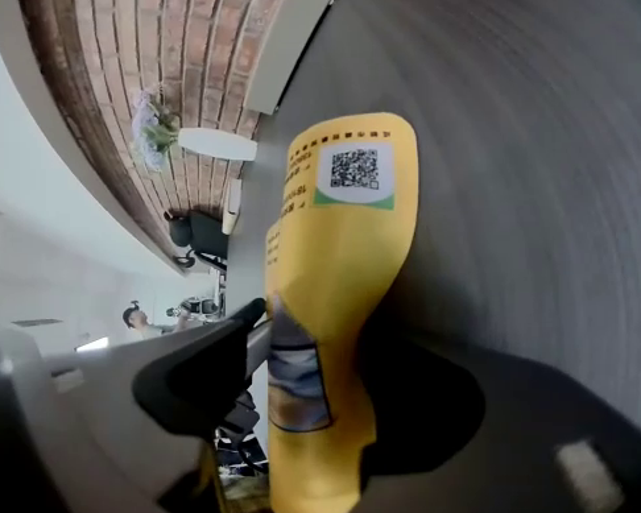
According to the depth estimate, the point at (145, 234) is 1322 millimeters from the camera.
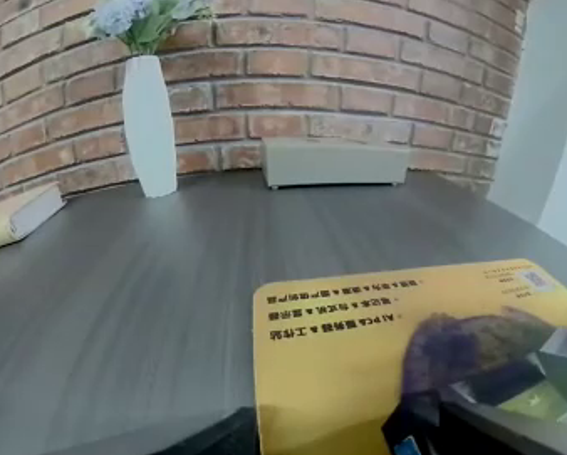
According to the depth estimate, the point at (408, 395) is 93 millimeters from the camera.
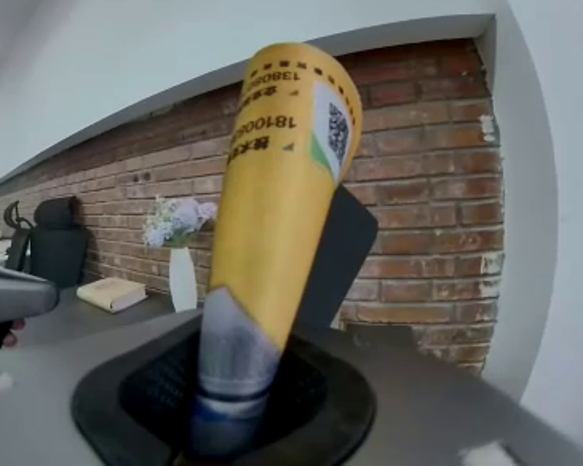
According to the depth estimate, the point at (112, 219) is 860 millimeters from the camera.
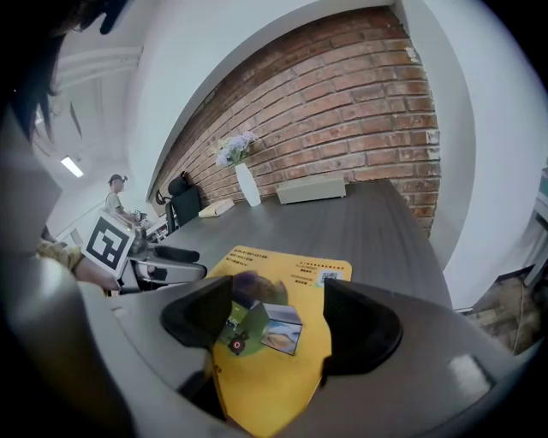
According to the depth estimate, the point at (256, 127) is 541 millimeters from the camera.
